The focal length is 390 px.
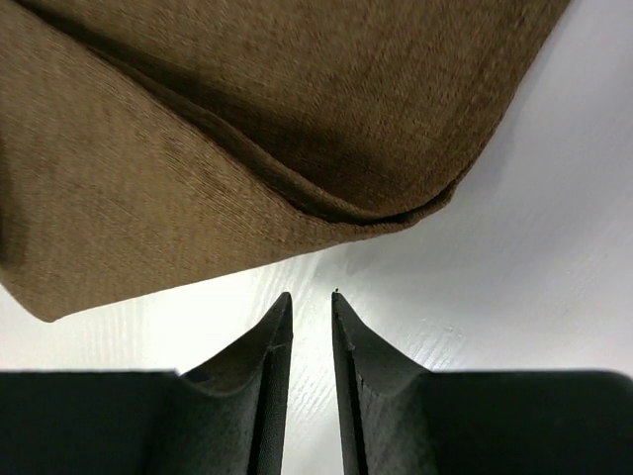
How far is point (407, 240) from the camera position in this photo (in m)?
0.143

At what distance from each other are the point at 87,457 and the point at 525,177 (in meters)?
0.127

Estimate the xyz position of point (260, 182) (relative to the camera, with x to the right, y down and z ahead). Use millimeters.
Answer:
(-17, -18, 125)

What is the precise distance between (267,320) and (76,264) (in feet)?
0.388

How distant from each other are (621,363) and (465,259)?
0.074 m

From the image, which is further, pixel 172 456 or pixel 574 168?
pixel 574 168

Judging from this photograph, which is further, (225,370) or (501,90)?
(501,90)

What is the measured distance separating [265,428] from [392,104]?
0.308 feet

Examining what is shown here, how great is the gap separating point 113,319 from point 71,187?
9.5 cm

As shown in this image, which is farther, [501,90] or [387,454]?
[501,90]

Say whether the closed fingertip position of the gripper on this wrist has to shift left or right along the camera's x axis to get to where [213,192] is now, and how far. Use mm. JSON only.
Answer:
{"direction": "left", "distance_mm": 33}

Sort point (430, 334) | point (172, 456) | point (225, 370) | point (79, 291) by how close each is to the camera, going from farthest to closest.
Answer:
1. point (79, 291)
2. point (430, 334)
3. point (225, 370)
4. point (172, 456)

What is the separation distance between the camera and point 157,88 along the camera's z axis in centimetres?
13.0

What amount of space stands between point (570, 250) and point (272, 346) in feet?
0.338

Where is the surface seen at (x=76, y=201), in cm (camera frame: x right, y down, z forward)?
(-10.1, -1.6, 16.3)

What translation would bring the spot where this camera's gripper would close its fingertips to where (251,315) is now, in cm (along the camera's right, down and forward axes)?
(-2.9, 1.7, 4.0)

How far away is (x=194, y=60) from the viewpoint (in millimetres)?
125

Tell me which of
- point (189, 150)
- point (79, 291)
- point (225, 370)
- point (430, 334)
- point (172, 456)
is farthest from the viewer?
point (79, 291)

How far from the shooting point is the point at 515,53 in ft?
0.325

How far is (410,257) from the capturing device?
0.480 ft

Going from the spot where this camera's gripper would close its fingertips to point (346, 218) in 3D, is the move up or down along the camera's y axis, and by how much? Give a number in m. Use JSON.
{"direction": "up", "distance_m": 0.027}

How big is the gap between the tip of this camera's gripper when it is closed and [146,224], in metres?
0.070

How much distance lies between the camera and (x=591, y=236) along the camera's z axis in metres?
0.123

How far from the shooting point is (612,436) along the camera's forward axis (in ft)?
0.098

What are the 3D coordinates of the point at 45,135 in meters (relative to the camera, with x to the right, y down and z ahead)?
(-0.107, -0.041, 0.153)

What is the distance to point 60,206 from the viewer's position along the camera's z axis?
16.7cm

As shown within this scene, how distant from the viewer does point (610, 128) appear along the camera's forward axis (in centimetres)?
10.6
